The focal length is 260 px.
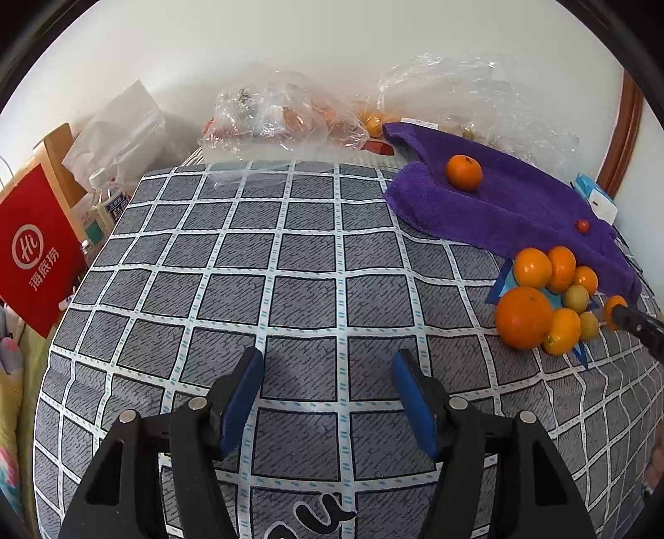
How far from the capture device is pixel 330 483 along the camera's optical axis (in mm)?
82

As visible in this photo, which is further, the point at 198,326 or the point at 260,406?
the point at 198,326

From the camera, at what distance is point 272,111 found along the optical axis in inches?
9.72

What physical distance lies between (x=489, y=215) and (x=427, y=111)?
282 mm

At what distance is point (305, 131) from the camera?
0.803 ft

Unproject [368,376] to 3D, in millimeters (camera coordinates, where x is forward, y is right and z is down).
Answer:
(116, 19, 42)

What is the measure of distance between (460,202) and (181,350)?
203 mm

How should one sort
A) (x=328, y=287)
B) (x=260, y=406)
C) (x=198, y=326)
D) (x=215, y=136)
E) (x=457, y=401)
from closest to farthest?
(x=457, y=401)
(x=260, y=406)
(x=198, y=326)
(x=328, y=287)
(x=215, y=136)

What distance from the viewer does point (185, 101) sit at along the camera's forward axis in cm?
34.7

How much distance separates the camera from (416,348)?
0.407 ft

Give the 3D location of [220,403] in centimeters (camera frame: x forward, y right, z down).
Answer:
(7.1, -3.5, 3.8)

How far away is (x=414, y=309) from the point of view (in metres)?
0.137

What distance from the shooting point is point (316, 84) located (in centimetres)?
34.2

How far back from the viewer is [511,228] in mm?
159

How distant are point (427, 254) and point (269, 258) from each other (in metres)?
0.110

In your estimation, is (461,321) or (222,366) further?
(461,321)

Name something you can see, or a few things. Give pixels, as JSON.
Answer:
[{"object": "red paper bag", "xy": [35, 249]}, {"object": "small red fruit", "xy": [582, 225]}]

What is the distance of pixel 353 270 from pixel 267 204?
0.311 feet
